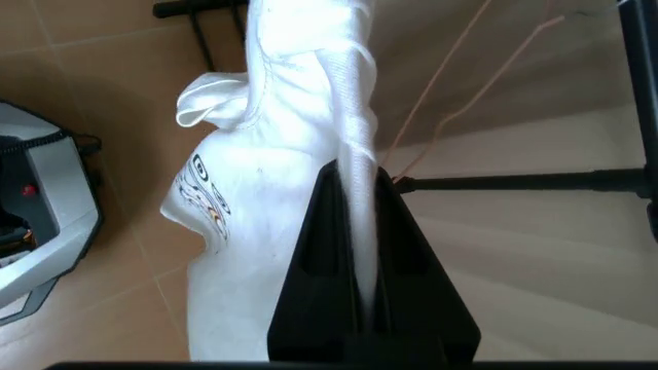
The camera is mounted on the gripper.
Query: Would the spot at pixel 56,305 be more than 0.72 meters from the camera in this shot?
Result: yes
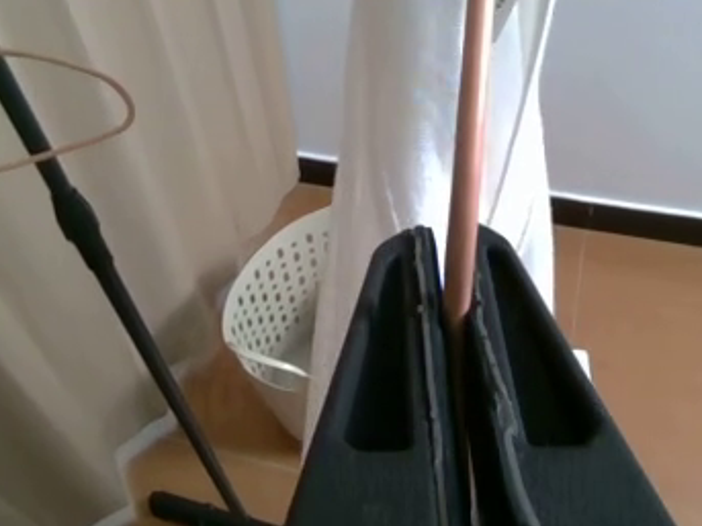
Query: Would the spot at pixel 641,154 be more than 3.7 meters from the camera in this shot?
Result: no
